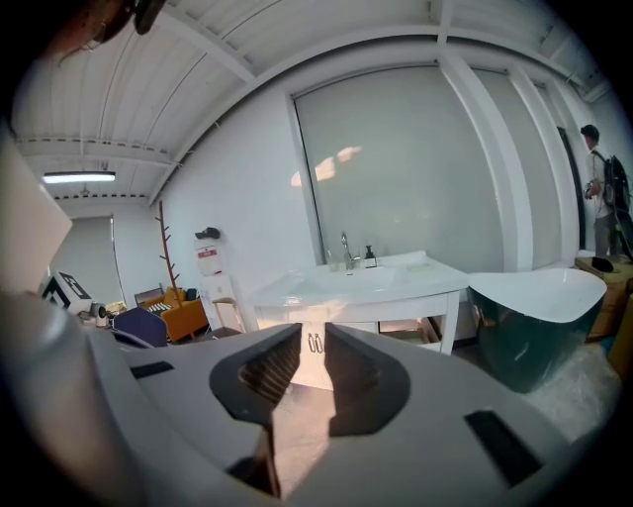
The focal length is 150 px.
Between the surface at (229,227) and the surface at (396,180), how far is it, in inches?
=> Roughly 62.9 inches in a straight line.
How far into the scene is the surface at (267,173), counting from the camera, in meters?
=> It's roughly 1.179 meters from the lens.
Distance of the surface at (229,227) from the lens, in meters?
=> I'd estimate 1.433 meters.
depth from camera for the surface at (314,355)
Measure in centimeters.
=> It's 68.0 centimeters away.
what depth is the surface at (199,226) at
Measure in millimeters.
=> 1673 millimeters or so.
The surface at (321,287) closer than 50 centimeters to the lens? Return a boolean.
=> False
